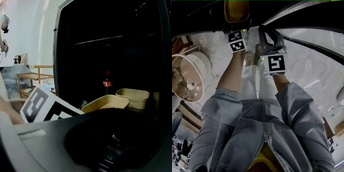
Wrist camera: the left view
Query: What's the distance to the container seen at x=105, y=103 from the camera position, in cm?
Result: The depth is 34.9 centimetres.
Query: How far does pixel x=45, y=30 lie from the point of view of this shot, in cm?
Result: The camera is 132.5 centimetres from pixel x=45, y=30.
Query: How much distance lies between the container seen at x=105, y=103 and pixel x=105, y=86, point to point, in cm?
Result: Straight line: 12.8 centimetres.
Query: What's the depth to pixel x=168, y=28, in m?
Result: The camera is 0.052 metres from pixel x=168, y=28.
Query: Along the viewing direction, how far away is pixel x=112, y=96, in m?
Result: Its depth is about 0.345 metres.
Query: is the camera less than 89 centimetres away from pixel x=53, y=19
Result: No.
